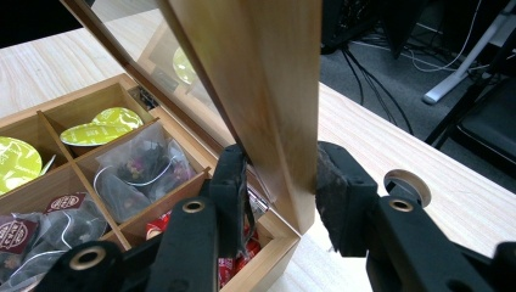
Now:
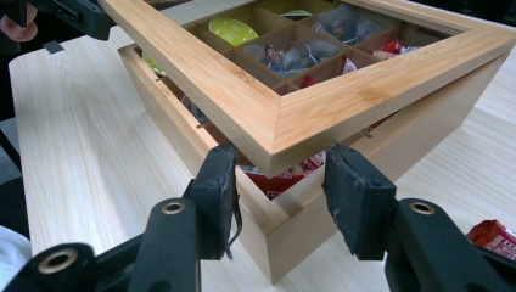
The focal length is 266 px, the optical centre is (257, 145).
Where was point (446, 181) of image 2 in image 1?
out of view
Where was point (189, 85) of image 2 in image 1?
out of view
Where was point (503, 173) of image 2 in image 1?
out of view
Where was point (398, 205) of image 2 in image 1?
on the gripper
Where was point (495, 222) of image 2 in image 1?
out of view
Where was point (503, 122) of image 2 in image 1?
[326, 266]
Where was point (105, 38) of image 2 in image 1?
out of view
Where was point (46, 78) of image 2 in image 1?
out of view
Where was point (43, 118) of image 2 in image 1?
out of view
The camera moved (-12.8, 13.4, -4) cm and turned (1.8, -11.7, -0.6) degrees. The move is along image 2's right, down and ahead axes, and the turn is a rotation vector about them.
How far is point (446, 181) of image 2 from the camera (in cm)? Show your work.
Match in image 1: out of view, so can't triangulate
Estimated depth ≈ 20.7 cm
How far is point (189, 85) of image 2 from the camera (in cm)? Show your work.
Match in image 1: out of view, so can't triangulate
Estimated depth ≈ 11.3 cm
